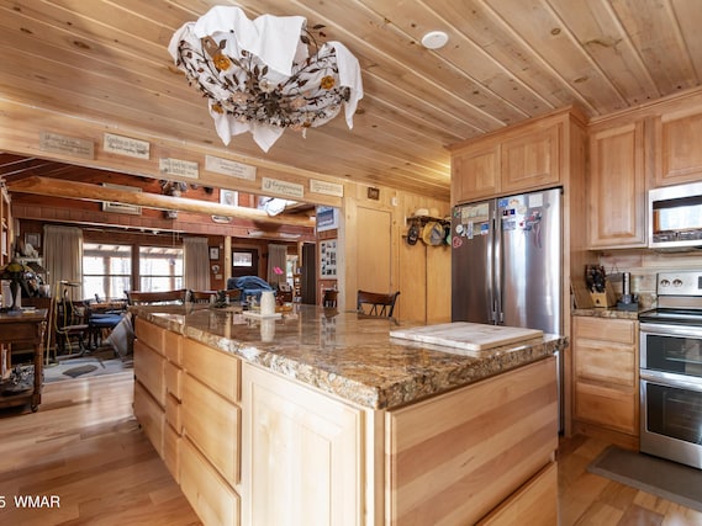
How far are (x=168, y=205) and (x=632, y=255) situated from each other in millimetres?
6256

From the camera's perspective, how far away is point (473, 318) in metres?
2.95

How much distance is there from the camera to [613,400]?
92.5 inches

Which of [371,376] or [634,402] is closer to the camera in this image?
[371,376]

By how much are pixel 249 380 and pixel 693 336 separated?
242 cm

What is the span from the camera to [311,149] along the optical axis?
11.0 ft

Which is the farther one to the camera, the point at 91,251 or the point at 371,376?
the point at 91,251

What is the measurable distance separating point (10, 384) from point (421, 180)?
4.41 m

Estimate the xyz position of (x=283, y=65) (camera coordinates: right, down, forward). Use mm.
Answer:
(-247, -721, 1330)

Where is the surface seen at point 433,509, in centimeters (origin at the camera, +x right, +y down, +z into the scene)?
(18, 54, 79)

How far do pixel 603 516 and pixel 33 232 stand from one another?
951 centimetres

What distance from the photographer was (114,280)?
8.42 m

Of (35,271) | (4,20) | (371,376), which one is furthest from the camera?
(35,271)

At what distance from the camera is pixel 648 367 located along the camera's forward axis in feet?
7.19

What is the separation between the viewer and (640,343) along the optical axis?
2.23 meters

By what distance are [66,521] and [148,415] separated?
1.90ft

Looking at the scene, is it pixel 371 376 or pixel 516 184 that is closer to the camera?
pixel 371 376

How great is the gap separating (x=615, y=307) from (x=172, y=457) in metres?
2.97

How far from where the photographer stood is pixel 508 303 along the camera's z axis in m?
2.71

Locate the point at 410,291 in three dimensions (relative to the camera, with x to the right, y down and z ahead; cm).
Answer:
(79, 38, 481)

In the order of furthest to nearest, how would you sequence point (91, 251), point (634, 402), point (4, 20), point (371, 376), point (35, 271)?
point (91, 251) > point (35, 271) > point (634, 402) > point (4, 20) > point (371, 376)

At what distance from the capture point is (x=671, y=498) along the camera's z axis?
178cm

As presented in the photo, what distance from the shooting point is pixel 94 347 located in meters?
5.91
